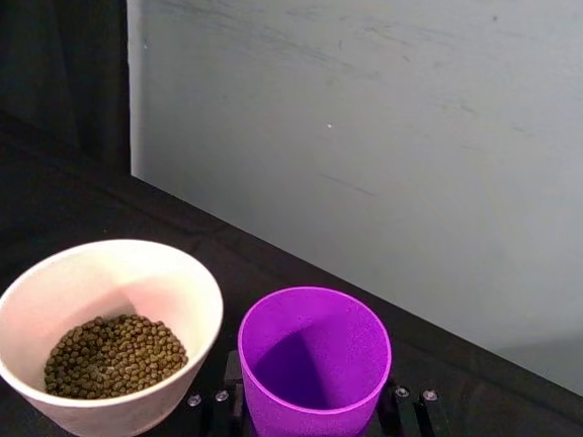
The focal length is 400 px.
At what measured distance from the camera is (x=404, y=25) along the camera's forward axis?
1.882ft

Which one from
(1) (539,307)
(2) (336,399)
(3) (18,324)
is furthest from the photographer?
(1) (539,307)

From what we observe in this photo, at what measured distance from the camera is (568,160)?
56.0cm

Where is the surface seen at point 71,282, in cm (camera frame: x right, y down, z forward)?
(-15.6, 4.6, 27.6)

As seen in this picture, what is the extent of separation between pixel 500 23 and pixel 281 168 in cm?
42.3

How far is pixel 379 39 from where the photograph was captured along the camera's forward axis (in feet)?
1.962

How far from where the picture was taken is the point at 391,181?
69.3cm

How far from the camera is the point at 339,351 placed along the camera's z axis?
0.505 ft

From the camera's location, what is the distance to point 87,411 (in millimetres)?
193

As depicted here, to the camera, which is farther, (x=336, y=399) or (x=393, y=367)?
(x=393, y=367)

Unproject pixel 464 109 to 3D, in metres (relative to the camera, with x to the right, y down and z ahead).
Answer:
(0.253, -0.160, 0.589)

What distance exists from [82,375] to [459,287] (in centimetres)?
64.6

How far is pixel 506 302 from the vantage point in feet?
2.301

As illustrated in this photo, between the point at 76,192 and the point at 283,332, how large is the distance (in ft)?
1.315

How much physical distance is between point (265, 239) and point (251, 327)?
74.6 centimetres

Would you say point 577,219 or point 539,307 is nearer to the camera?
point 577,219

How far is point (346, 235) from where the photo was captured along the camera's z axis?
787 millimetres
